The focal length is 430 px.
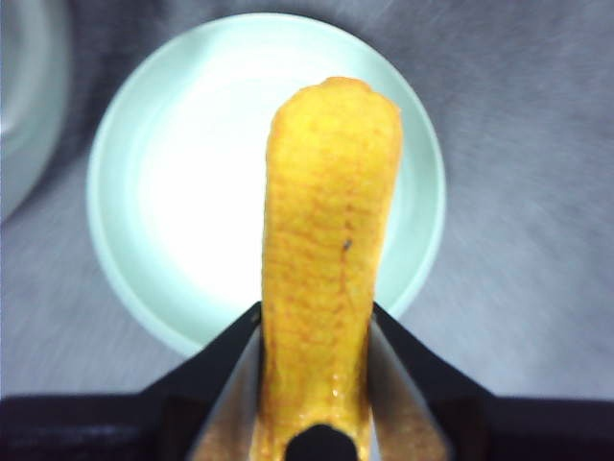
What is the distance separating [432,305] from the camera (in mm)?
298

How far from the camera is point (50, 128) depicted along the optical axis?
21.5 cm

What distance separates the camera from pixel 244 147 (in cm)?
26.3

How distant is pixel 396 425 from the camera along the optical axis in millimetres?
96

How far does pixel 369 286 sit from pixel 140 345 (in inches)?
8.88

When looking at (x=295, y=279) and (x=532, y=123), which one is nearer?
(x=295, y=279)

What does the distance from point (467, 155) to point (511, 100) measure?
1.72 inches

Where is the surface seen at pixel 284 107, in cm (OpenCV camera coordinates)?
(-0.8, -3.0, 10.8)

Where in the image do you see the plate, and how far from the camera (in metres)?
[174, 192], 0.264 metres

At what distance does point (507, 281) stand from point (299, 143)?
248 millimetres

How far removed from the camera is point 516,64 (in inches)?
10.82

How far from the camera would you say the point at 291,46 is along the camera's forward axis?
0.800 ft

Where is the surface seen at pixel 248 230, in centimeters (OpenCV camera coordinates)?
(-4.2, 0.1, 27.3)

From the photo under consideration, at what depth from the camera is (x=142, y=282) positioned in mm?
259

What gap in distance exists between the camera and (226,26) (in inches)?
9.12

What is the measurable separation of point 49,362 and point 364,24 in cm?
29.1

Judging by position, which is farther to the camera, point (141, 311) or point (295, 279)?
point (141, 311)

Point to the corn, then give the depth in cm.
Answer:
(326, 250), 10.2 cm

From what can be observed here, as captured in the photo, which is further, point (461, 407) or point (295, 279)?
point (295, 279)
